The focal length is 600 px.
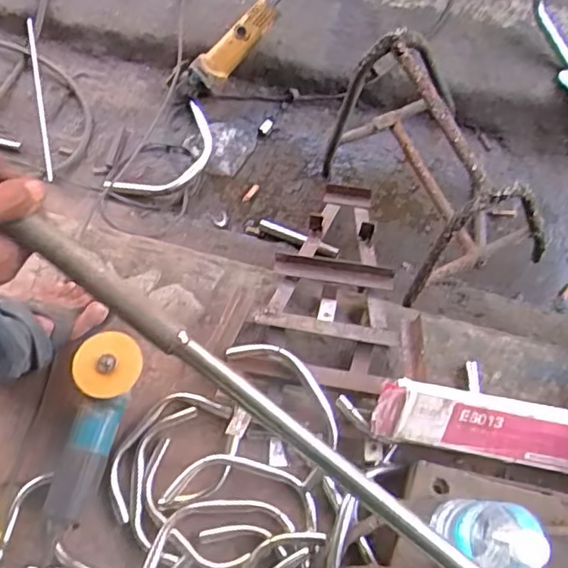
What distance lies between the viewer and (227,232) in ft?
3.919

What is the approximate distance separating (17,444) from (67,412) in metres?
0.091

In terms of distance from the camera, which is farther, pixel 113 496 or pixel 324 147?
pixel 324 147

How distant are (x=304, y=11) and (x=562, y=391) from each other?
929 millimetres

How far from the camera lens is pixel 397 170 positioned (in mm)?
1239

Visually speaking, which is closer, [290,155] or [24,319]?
[24,319]

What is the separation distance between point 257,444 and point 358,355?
0.210 meters

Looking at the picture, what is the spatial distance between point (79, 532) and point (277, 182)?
730mm

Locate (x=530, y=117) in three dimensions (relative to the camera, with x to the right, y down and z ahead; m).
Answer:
(0.506, -0.341, 1.239)

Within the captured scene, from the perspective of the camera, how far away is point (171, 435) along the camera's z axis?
0.906 m

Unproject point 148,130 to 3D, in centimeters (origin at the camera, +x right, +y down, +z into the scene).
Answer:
(-28.6, -32.3, 127.1)

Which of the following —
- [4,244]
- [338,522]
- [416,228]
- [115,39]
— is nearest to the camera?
[4,244]

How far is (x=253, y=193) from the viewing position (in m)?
1.233

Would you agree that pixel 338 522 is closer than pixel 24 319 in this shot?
Yes

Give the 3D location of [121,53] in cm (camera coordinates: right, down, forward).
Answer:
(-35.6, -50.6, 132.5)

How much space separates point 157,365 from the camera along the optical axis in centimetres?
95.5

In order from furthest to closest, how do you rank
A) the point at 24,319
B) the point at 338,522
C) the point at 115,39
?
the point at 115,39
the point at 24,319
the point at 338,522

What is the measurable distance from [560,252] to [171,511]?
2.800ft

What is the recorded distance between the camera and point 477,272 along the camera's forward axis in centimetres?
114.7

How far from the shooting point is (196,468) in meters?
0.871

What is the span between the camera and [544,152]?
1.247 meters

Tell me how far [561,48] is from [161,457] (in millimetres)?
1107

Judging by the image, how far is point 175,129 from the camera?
1.272 metres
